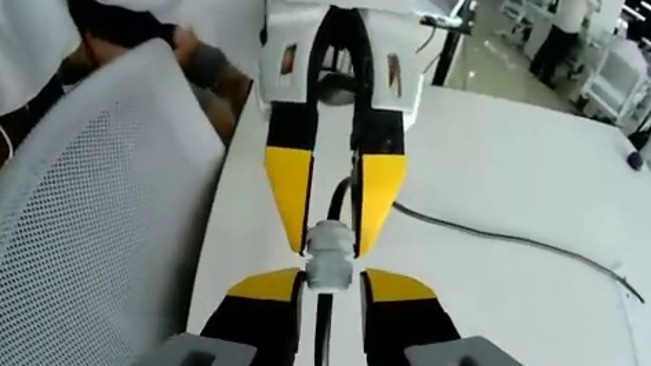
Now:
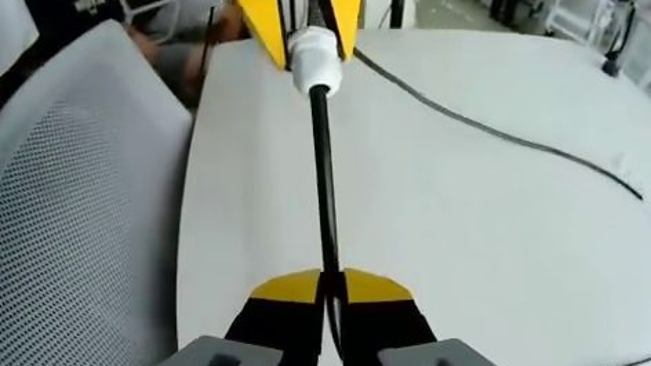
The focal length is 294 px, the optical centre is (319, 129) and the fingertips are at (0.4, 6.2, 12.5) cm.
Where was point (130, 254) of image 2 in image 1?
[150, 275]
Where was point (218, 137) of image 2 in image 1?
[248, 178]
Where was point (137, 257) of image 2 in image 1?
[156, 279]
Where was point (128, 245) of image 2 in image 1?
[149, 270]
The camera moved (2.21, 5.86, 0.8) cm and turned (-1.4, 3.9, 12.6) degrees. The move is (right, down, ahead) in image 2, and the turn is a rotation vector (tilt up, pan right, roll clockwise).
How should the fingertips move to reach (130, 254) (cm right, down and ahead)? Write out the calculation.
Match in image 1: (150, 275)
Lens distortion: too large to triangulate
Estimated depth: about 19.5 cm
Right of the camera: about -16.1 cm
Down from the camera: about 10.6 cm
From the fingertips = (right, down, depth) - fingertips = (-16.1, 10.6, 19.5) - (0.4, 6.2, 12.5) = (-16.5, 4.4, 7.0) cm
Between the fingers? no
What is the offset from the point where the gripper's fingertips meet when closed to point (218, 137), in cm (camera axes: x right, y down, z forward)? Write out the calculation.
Match in image 1: (248, 178)
Lens distortion: small
Without the rotation = (248, 178) rotated by (1.4, -3.9, -12.6) degrees = (239, 188)
Parallax in y = 188 - 137 = 51 px
Pixels from centre = 188 - 129 = 59 px
Depth = (focal length * move down - pixels from centre * move ahead) / parallax = (294 * 5.86 - 59 * 0.8) / 51 = (1722.84 - 47.2) / 51 = 1675.64 / 51 = 32.9 cm
Right of the camera: about -11.9 cm
Down from the camera: about 0.9 cm
From the fingertips = (right, down, depth) - fingertips = (-11.9, 0.9, 32.9) - (0.4, 6.2, 12.5) = (-12.3, -5.3, 20.4) cm
Between the fingers? no
